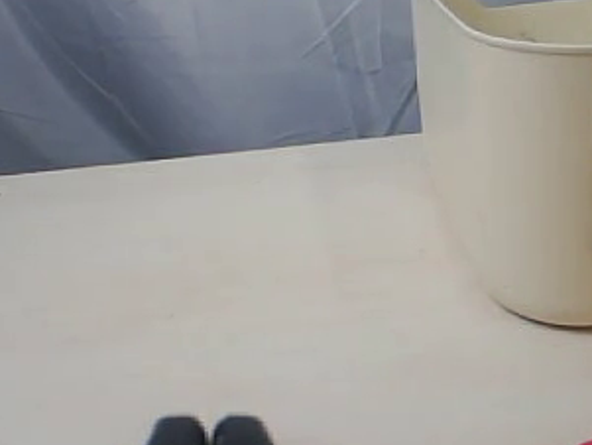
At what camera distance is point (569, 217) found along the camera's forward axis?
439 mm

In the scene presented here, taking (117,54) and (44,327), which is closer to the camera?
(44,327)

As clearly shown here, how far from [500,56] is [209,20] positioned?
45.5 centimetres

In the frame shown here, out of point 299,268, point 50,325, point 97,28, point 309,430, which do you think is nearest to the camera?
point 309,430

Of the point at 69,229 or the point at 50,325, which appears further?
the point at 69,229

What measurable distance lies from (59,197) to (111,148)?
0.32 m

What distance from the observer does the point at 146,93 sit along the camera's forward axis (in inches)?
34.87

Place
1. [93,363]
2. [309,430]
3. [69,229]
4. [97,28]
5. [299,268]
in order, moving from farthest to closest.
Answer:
[97,28], [69,229], [299,268], [93,363], [309,430]

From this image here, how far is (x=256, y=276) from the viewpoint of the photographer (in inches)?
21.26

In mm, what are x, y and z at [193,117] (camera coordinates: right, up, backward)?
(-95, 98, -892)

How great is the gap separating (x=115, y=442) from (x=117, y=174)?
288mm

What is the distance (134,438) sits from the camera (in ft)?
1.40

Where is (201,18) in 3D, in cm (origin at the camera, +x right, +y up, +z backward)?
(-8.1, 17.5, -82.9)

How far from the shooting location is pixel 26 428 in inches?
17.20

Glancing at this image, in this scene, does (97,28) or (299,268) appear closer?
(299,268)

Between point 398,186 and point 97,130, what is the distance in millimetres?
421

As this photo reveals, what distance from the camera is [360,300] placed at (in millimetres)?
513

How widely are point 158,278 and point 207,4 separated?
0.35 metres

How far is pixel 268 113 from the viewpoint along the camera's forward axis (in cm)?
87.5

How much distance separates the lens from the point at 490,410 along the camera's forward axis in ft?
1.41

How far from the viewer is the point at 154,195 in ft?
2.11

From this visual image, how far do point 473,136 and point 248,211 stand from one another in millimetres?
192

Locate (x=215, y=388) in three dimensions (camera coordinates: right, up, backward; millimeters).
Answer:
(-38, -78, -454)
